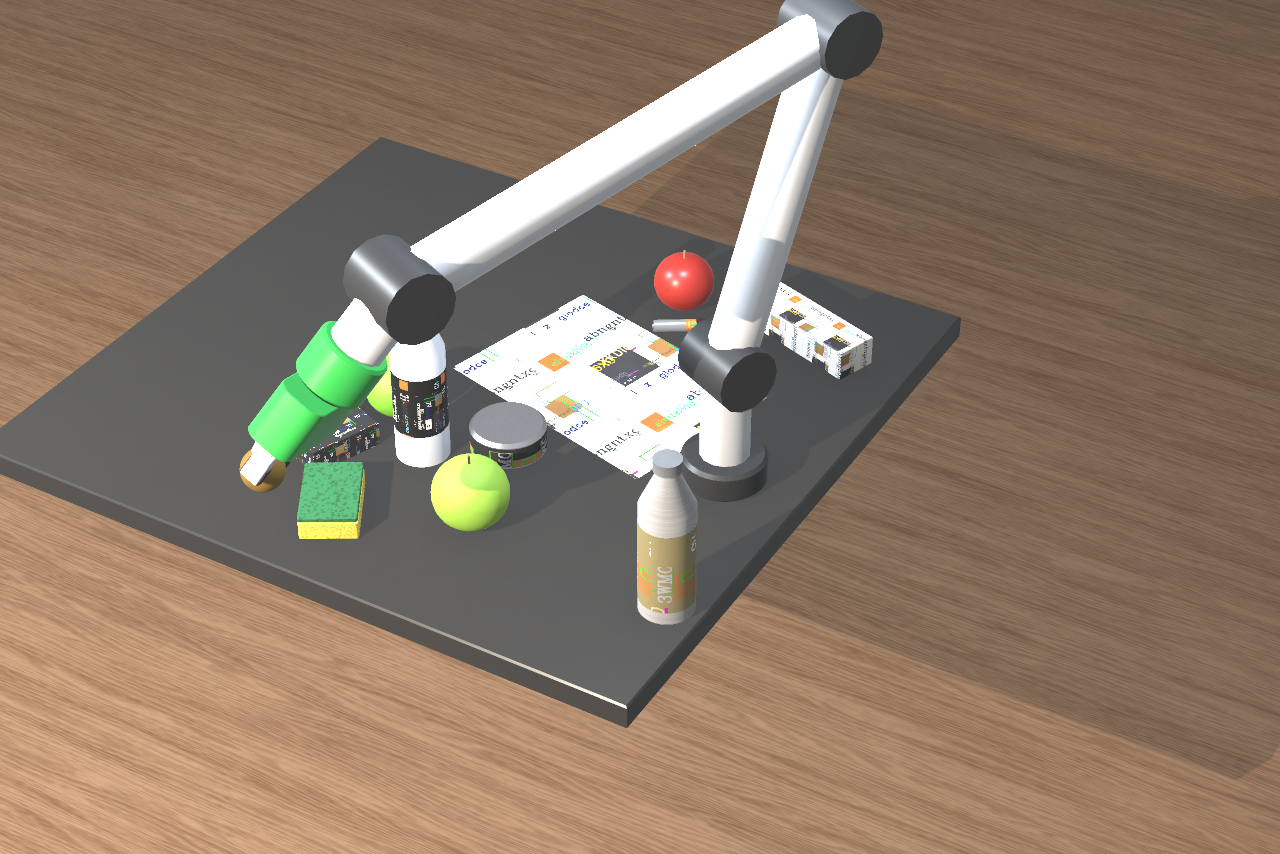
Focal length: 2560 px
Which is nearer to us in this shot, the point at [22, 136] or the box near [818, 334]? Answer: box near [818, 334]
Which is nearer to us in this shot, the point at [404, 297] or the can near [509, 434]? Answer: point at [404, 297]
Which is nearer to us in this shot, the point at [134, 681] or the bottle near [667, 543]? Answer: bottle near [667, 543]
Which is nearer to us in this shot, the point at [986, 344] or the point at [736, 411]? Answer: point at [736, 411]
Which is nearer to us in this shot, the point at [799, 63] or the point at [850, 600]? Answer: point at [799, 63]
I'd like to know the distance between the bottle near [667, 543] and the can near [509, 434]. [meters] Answer: 0.33
